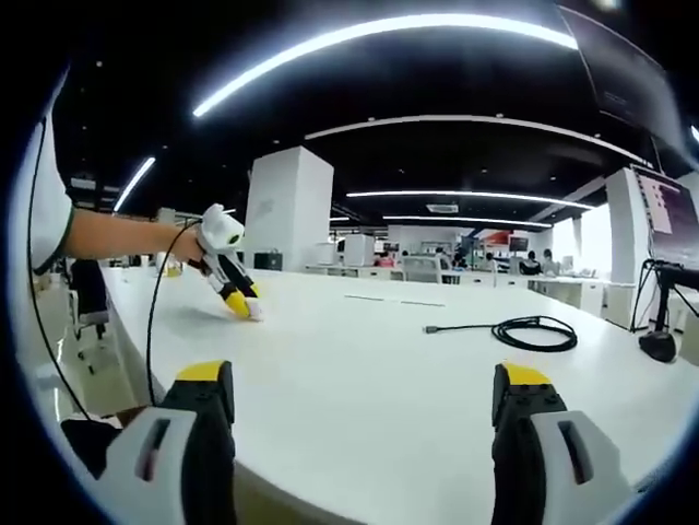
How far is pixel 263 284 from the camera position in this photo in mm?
824

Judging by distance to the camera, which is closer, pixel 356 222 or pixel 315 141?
pixel 315 141

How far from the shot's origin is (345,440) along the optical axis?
0.121 m

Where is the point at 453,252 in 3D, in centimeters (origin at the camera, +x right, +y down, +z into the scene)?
(227.9, -36.1, 545.8)

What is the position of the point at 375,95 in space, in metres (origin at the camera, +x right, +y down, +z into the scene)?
(0.145, -1.996, 2.155)

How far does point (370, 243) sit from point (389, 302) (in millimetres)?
2383

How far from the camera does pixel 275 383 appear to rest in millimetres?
185

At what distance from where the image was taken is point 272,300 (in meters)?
0.567

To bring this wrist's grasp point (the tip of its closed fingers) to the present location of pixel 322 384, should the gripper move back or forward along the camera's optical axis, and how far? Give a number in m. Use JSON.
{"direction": "forward", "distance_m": 0.067}

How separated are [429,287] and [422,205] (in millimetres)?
4617

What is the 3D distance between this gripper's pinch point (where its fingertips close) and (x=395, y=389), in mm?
88

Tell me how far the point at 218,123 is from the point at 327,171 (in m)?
2.125

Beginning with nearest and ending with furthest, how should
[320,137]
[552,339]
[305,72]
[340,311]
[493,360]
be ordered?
[493,360], [552,339], [340,311], [305,72], [320,137]

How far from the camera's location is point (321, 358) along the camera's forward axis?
0.837 feet

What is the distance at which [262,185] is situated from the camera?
11.178 ft

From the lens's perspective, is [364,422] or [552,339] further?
[552,339]

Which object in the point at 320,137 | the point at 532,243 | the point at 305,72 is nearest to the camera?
the point at 305,72

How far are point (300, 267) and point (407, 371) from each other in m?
3.315

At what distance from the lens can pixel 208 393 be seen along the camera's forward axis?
0.066 m

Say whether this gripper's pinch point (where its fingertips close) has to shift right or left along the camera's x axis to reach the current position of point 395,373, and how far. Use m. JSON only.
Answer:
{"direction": "right", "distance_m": 0.024}

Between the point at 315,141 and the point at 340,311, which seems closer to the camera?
the point at 340,311

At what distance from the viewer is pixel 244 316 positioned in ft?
1.204

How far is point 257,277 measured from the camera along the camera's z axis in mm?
1090

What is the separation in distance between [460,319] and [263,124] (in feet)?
11.373

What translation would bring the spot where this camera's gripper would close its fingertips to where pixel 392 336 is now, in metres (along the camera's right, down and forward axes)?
(0.036, 0.054, 0.220)

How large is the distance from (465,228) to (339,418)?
5.984 m

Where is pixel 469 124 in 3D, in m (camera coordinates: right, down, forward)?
(1.426, -1.909, 2.423)
